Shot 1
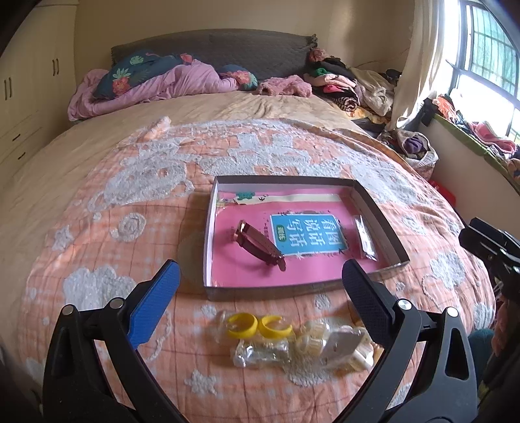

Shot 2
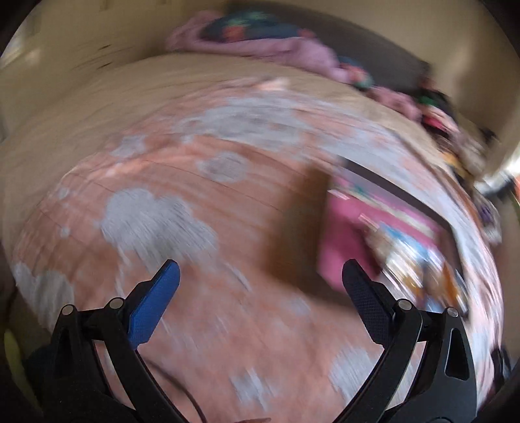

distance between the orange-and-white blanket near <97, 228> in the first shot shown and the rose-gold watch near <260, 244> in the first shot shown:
29.8 cm
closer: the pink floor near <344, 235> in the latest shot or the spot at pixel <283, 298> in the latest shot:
the spot at pixel <283, 298> in the latest shot
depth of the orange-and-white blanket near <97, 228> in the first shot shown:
27.8 cm
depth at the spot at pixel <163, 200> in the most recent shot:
22.4 cm
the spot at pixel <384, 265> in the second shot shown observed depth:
21.1 cm
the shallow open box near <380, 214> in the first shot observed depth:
32.7 cm
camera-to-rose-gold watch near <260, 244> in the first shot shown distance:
27.2 cm
